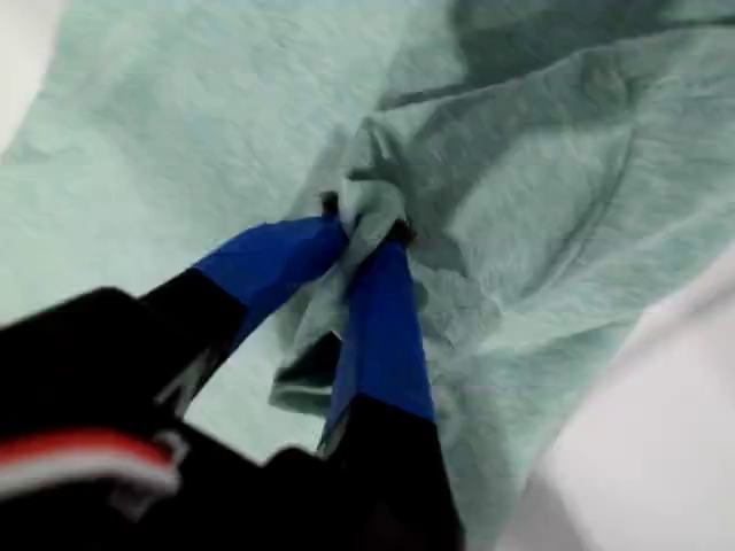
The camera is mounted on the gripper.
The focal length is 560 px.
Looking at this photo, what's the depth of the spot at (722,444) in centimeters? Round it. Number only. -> 16
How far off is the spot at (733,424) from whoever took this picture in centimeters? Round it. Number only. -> 15
